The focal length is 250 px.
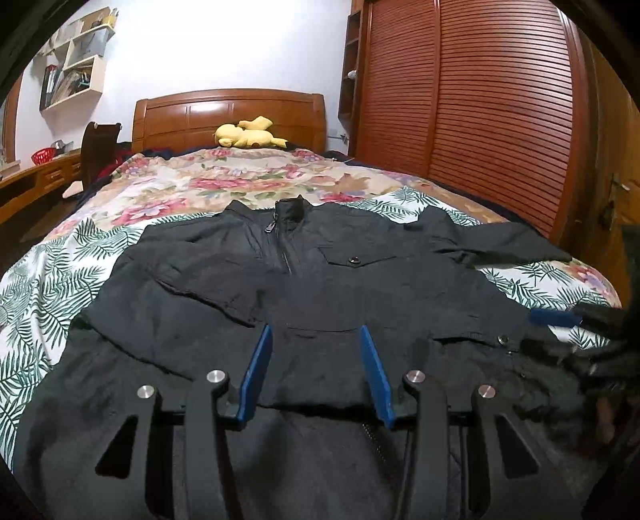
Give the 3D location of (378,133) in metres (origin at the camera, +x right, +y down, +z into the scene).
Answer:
(0.368, -0.810, 1.325)

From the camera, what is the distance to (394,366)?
0.278 ft

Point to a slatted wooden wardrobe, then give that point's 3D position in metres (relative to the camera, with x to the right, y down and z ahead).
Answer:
(500, 112), at (0.675, -0.566, 0.584)

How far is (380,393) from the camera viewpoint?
7.7 centimetres

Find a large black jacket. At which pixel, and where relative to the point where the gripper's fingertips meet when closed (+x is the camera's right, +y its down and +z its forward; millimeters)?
(320,288), offset (3, -9, 144)

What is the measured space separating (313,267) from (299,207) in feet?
0.623

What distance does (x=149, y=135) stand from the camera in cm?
122.1

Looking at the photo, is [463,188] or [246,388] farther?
[463,188]

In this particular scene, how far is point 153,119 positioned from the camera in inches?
47.20

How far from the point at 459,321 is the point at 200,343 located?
242mm

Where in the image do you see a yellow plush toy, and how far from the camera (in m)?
(248, 134), 1.384 m

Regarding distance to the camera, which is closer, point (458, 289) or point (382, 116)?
point (458, 289)

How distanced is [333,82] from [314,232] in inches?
75.93

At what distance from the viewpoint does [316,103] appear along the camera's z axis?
1649 millimetres

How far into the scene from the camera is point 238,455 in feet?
0.325

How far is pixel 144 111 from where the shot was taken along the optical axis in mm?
1150

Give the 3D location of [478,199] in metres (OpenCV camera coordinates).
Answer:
(0.541, -0.226, 0.683)

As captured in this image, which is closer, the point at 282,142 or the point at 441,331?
the point at 441,331

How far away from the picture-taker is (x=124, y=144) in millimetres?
1160

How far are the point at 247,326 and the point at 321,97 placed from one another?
2.020 m

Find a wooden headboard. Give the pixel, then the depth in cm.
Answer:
[228, 116], 141.2 cm
